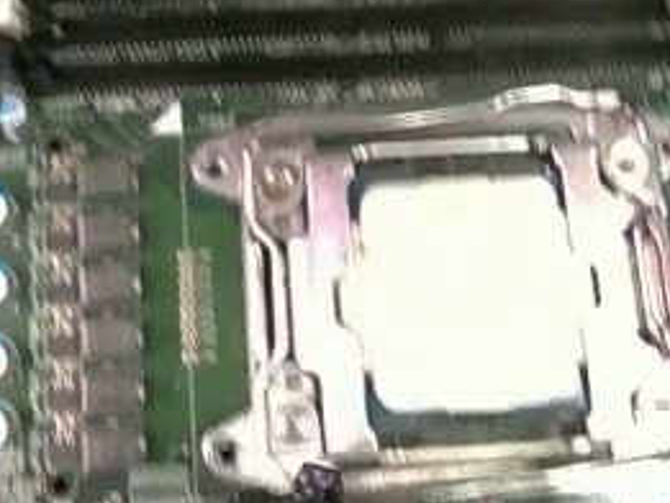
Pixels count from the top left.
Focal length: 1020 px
**Checking: how far is the point at (483, 452) from my camera right now? Reply in plain English.**
Judging by eye, the point at (483, 452) is 20.2cm from the camera.

**What's the range from the camera to the point at (260, 355)? Reply in plain English.**
The picture puts the point at (260, 355) at a depth of 20.0cm.

**i need the depth for the point at (530, 129)
Reply in plain English.**
The point at (530, 129) lies at roughly 21.0cm from the camera.

**Please estimate how far the point at (116, 488) lies from the point at (260, 355). Reply in plain English.**
Between the point at (116, 488) and the point at (260, 355), the distance is 3.7cm.

**I want to know how far the point at (373, 219) is from the camera. Reply in plain English.**
From the viewpoint of this photo, the point at (373, 219) is 20.2cm away.

**If you stretched a string from the point at (530, 129) straight to the point at (270, 414), how long would it be? Reply in plain English.**
The estimated distance from the point at (270, 414) to the point at (530, 129) is 7.7cm.

